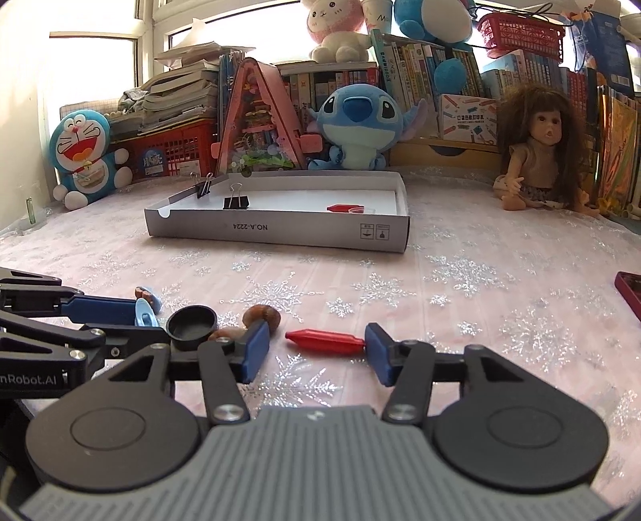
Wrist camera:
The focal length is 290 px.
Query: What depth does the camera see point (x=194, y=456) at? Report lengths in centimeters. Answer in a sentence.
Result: The camera sees point (x=194, y=456) at a depth of 4.2 cm.
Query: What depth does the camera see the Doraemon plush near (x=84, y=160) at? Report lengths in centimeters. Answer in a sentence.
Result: The camera sees the Doraemon plush near (x=84, y=160) at a depth of 53.2 cm.
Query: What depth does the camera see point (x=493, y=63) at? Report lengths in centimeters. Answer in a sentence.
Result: The camera sees point (x=493, y=63) at a depth of 48.9 cm.
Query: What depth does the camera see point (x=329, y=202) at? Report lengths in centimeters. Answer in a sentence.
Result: The camera sees point (x=329, y=202) at a depth of 42.2 cm.
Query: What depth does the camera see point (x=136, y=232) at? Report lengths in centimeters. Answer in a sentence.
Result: The camera sees point (x=136, y=232) at a depth of 35.1 cm.
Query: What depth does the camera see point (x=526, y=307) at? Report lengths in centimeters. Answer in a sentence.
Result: The camera sees point (x=526, y=307) at a depth of 18.4 cm.
